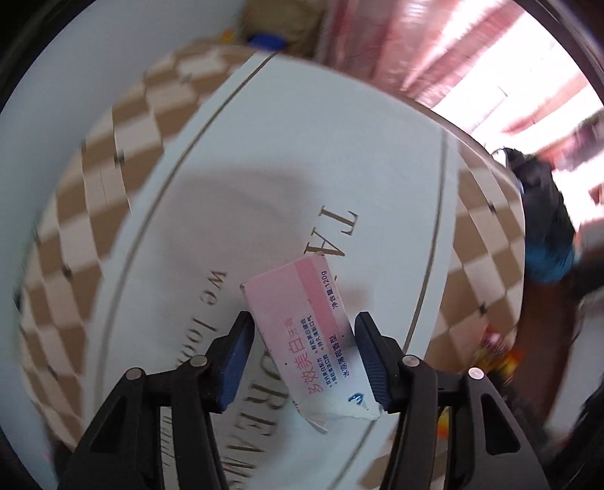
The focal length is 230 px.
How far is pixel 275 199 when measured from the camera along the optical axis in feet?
0.591

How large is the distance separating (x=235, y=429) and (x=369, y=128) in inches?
12.03

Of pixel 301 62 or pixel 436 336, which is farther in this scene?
pixel 301 62

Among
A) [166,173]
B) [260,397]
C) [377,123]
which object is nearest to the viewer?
[260,397]

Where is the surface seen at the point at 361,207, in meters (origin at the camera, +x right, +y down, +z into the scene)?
(0.048, -0.041, 0.189)

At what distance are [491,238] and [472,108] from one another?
73.1cm

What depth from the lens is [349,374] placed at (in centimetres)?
11.7

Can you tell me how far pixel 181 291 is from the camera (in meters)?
0.157

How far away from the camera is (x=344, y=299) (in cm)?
17.2

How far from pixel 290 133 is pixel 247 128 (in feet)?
0.139

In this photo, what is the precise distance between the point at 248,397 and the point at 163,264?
4.79 inches

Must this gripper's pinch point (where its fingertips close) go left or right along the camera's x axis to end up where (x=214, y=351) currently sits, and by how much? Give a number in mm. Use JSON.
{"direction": "left", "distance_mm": 37}

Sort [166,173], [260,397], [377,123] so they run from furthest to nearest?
[377,123], [166,173], [260,397]

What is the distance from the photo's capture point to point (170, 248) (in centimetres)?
16.2

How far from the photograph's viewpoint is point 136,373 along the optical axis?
0.208 feet

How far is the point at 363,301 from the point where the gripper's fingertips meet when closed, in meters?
0.063

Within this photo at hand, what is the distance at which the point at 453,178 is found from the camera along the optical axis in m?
0.214

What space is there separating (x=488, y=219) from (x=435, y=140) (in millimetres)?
116

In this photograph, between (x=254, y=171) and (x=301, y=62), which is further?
(x=301, y=62)

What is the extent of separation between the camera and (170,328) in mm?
150

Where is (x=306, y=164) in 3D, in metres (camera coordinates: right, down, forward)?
(0.002, -0.080, 0.190)

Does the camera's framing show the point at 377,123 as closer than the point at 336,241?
No

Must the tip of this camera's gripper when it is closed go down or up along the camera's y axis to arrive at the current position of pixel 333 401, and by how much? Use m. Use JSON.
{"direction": "down", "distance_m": 0.049}

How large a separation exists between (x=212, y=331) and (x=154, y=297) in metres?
0.055

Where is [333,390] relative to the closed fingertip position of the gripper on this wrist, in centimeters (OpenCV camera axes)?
(1.7, 4.1, -1.6)

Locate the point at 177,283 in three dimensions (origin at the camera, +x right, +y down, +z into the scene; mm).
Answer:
(-97, 21, 158)

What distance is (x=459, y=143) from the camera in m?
0.230
